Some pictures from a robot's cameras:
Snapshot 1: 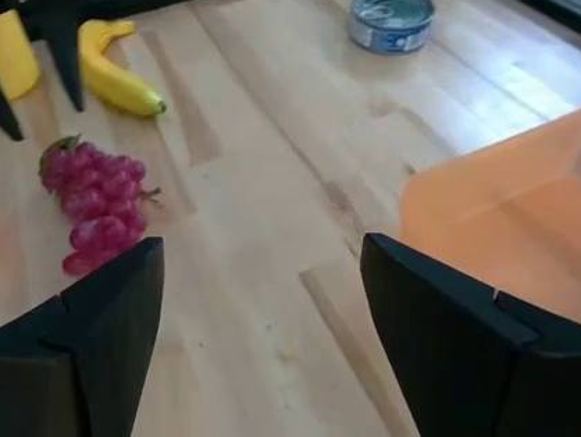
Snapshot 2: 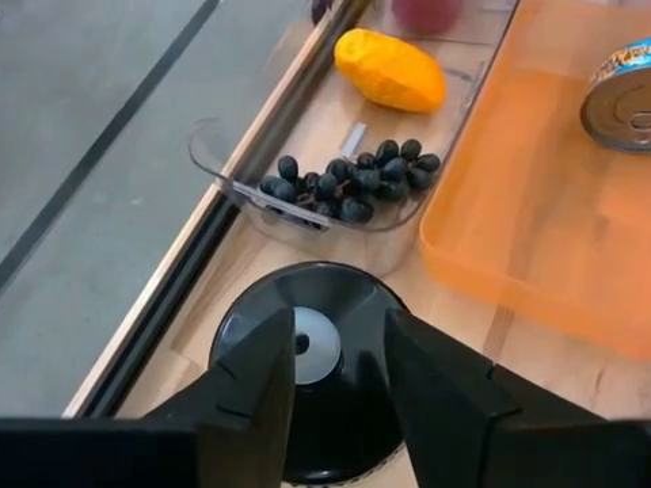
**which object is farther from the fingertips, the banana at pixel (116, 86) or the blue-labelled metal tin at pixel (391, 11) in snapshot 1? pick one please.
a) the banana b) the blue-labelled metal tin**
b)

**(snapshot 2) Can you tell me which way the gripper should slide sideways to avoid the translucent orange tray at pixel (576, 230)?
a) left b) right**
a)

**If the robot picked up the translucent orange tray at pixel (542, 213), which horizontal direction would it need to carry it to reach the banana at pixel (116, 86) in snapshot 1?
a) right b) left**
b)

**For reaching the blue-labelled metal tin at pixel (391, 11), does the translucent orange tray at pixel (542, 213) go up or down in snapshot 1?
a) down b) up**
b)

